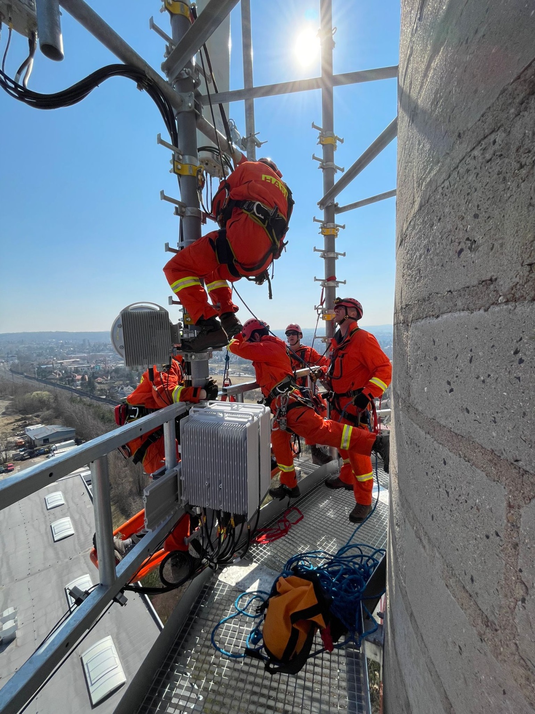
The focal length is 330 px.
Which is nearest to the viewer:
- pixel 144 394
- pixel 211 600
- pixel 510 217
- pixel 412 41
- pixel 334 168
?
pixel 510 217

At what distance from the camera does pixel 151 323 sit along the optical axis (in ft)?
8.13

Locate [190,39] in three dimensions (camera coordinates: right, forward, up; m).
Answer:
(-0.50, 2.15, 2.04)

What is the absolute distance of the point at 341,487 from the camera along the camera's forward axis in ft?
14.0

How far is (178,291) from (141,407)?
1486 millimetres

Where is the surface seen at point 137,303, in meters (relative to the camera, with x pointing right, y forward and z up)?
(-0.98, 2.52, 0.40)

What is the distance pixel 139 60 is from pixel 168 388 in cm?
264

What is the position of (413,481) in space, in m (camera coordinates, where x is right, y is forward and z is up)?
(0.43, 0.99, -0.37)

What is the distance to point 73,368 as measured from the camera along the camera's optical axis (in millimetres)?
33656

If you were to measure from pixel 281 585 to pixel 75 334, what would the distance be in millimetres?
81239

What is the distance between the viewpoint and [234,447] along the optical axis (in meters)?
2.20

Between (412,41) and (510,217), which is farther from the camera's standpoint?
(412,41)

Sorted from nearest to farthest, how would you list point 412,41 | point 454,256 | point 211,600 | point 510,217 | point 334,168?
point 510,217
point 454,256
point 412,41
point 211,600
point 334,168

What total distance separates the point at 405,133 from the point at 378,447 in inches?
114

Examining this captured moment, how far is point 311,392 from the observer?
4.34 meters

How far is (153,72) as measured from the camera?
238cm

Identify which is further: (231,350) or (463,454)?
(231,350)

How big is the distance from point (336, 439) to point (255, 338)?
154 cm

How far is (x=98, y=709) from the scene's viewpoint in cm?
391

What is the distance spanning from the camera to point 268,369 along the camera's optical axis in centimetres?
373

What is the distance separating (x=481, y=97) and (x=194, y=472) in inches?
91.9

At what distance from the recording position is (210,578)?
2.72 metres

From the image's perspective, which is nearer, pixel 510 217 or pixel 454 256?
pixel 510 217
